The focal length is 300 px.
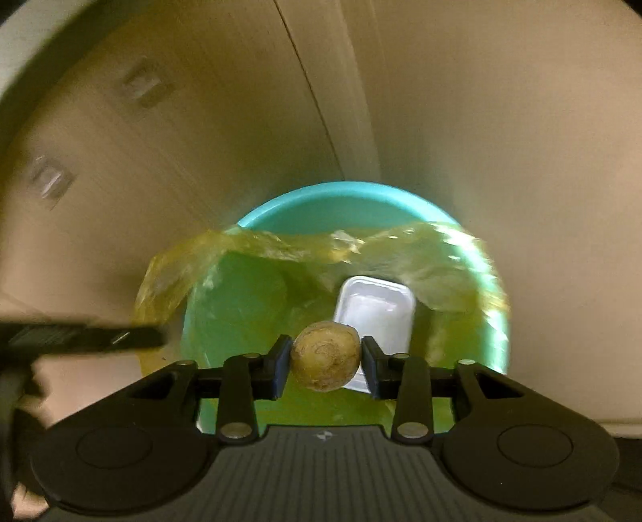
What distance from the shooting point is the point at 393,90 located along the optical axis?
0.624ft

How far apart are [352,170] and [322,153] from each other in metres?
0.040

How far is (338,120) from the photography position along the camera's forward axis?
258 mm

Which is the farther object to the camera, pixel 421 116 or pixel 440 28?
pixel 421 116

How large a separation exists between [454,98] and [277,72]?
14.2cm

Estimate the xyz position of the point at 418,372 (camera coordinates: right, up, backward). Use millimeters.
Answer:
(29, -31, -86)

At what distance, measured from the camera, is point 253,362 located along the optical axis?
9.7 centimetres

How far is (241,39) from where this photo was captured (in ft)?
0.543

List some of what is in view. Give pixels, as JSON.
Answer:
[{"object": "teal bin", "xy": [361, 197]}, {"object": "white plastic tray", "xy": [375, 305]}, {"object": "yellow see-through bag", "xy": [249, 245]}]

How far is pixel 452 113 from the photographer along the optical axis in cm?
15.9

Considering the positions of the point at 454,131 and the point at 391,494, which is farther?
the point at 454,131

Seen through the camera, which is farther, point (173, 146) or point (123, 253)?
point (123, 253)

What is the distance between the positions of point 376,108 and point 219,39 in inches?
5.54

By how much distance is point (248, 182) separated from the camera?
28.1 centimetres

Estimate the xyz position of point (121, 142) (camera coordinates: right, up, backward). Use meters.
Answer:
(-0.159, 0.101, -0.177)

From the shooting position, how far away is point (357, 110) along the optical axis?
24.1 cm

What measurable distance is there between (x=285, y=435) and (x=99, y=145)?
9.42 inches

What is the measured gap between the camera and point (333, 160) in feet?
1.003
